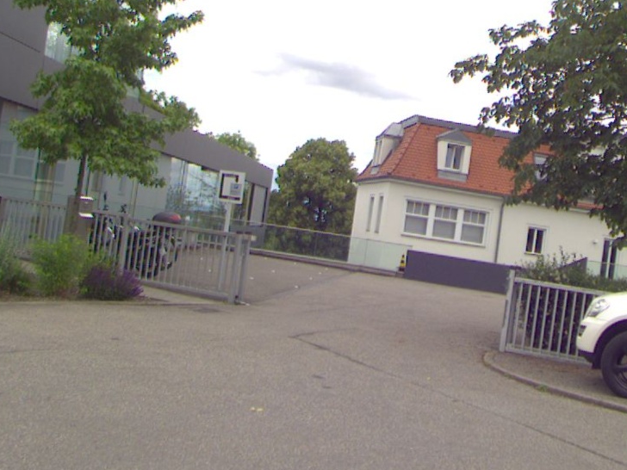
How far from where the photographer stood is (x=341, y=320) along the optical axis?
45.3 ft

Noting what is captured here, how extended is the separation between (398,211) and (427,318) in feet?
74.9

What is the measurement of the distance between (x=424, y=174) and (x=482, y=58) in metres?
25.5

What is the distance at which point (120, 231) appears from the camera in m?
15.2

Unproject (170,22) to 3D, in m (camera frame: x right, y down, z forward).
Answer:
(-2.04, -2.97, 12.50)

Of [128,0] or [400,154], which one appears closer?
[128,0]

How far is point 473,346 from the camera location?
12358mm

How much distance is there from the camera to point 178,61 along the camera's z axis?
13.5 m

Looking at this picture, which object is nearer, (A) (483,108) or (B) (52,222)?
(A) (483,108)

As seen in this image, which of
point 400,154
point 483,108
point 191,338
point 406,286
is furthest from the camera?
point 400,154

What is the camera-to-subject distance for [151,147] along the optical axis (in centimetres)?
1350

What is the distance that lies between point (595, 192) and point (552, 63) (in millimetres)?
1979

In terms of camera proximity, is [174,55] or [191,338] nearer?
[191,338]

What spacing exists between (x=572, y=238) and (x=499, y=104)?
2799cm

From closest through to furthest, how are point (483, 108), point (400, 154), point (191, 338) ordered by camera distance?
point (191, 338)
point (483, 108)
point (400, 154)

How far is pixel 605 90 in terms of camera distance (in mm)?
10861

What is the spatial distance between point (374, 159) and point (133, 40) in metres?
32.5

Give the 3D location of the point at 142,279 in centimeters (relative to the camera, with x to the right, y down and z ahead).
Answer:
(-289, 73, 1499)

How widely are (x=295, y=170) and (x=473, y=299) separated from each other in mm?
48254

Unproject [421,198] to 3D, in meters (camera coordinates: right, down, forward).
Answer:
(5.02, -1.64, 38.66)

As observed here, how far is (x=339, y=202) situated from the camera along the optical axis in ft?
227

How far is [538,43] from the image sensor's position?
1313 centimetres

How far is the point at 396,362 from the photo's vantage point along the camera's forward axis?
9.88 m
